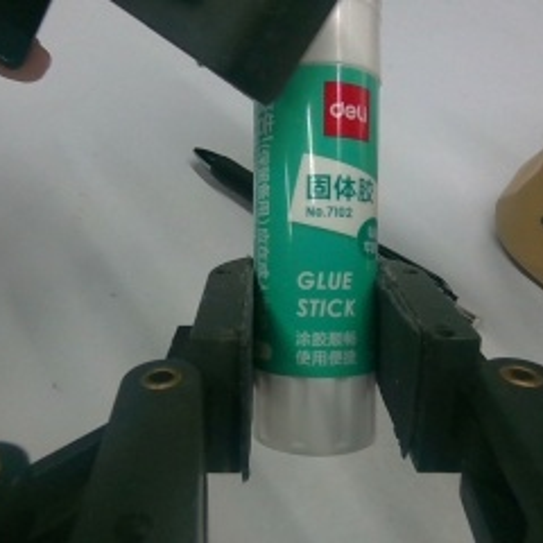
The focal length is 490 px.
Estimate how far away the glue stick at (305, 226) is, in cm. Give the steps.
Real span ≈ 2.1 cm
Edge pixels: (255, 226), (375, 227)
Span in the image = √((375 - 255)² + (227 - 226)²) = 120 px
Distance = focal length · real span / span in the image = 490 · 2.1 / 120 = 8.6 cm
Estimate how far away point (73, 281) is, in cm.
20.7
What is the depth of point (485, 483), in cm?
6.5
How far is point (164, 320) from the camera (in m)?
0.194
